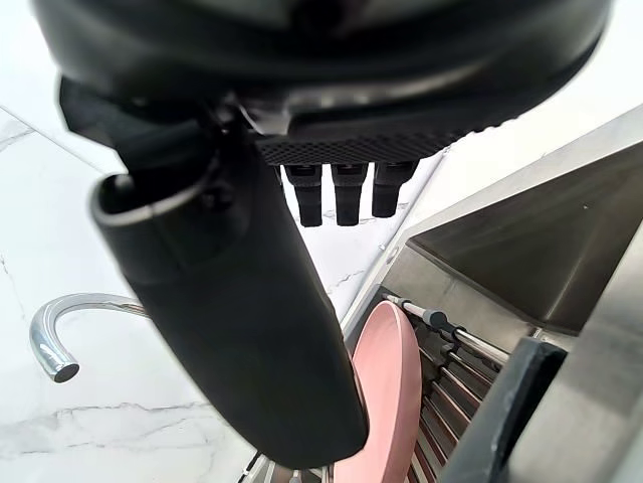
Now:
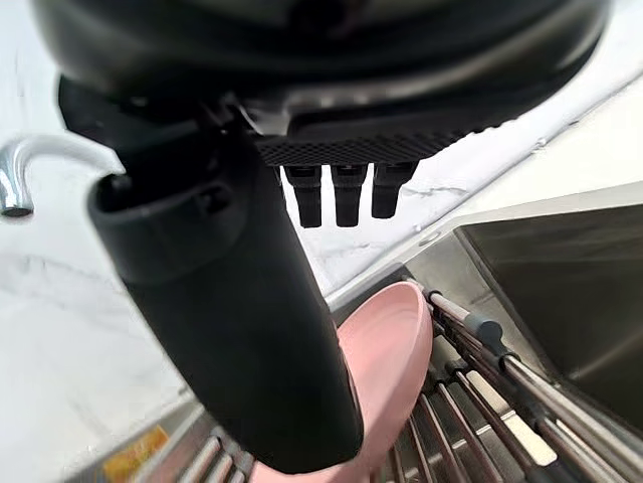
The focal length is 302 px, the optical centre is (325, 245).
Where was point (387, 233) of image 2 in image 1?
[361, 261]
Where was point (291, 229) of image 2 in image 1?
on the gripper
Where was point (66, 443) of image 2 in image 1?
out of view
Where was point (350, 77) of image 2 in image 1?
on the gripper
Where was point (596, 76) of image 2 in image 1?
hidden
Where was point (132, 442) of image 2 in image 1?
out of view
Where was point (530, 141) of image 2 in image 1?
hidden
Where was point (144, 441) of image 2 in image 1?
out of view
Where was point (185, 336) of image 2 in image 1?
on the gripper
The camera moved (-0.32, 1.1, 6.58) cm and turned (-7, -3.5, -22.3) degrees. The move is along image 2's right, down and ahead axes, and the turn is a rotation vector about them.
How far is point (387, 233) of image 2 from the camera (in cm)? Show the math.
Same point in image 1: (361, 261)
Lens distortion: small
Without the rotation = (361, 261) rotated by (7, 3.5, 22.3) degrees = (378, 241)
Shift in x = 378 - 387 = -9 px, too small to triangulate
Depth by eye ≈ 48.2 cm
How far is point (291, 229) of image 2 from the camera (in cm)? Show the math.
Same point in image 1: it moves with the camera, so can't triangulate
Depth by eye ≈ 6.4 cm
